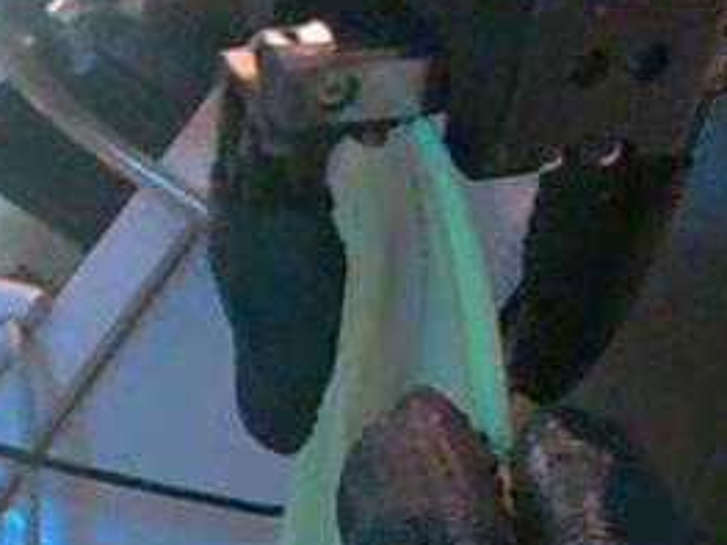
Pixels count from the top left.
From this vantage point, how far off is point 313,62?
approx. 14.7 centimeters
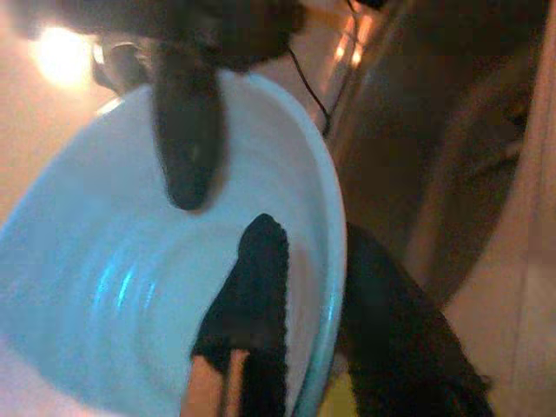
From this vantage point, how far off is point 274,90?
approx. 10.8 centimeters
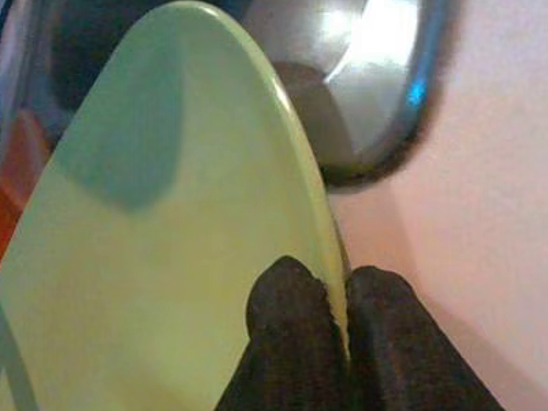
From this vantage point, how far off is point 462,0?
approx. 12.1 centimeters
